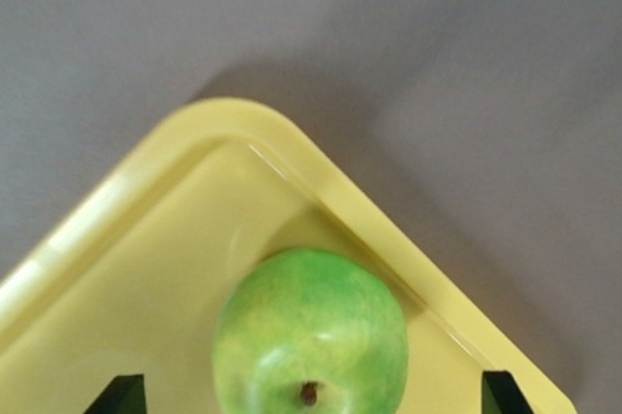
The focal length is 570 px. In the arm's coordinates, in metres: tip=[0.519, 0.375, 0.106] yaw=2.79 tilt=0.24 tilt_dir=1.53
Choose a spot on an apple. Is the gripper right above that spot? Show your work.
Apple: pixel (311, 336)
Going straight down, the gripper lands at: (311, 285)
Error right in the image ≈ -0.001 m
Error up in the image ≈ -0.012 m
Image right, in the arm's axes = (cos(yaw), sin(yaw)) = (cos(2.79), sin(2.79)) = (-0.939, 0.344)
Image up, in the arm's axes = (-sin(yaw), cos(yaw)) = (-0.344, -0.939)
Move = error right × image right + error up × image up = -0.001 × (-0.939, 0.344) + (-0.012) × (-0.344, -0.939) = (0.005, 0.011) m
Goal = tip + move = (0.519, 0.375) + (0.005, 0.011) = (0.524, 0.386) m
Length of the move = √(0.005² + 0.011²) = 0.012 m
Lined up (within 0.02 m)? 0.012 < 0.02, so yes
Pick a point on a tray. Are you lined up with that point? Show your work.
Tray: pixel (121, 292)
Going straight down, the gripper lands at: (311, 285)
Error right in the image ≈ -0.088 m
Error up in the image ≈ -0.027 m
Image right, in the arm's axes = (cos(yaw), sin(yaw)) = (cos(2.79), sin(2.79)) = (-0.939, 0.344)
Image up, in the arm's axes = (-sin(yaw), cos(yaw)) = (-0.344, -0.939)
Move = error right × image right + error up × image up = -0.088 × (-0.939, 0.344) + (-0.027) × (-0.344, -0.939) = (0.092, -0.005) m
Goal = tip + move = (0.519, 0.375) + (0.092, -0.005) = (0.611, 0.370) m
Length of the move = √(0.092² + (-0.005)²) = 0.092 m
Lined up (within 0.02 m)? 0.092 ≥ 0.02, so no
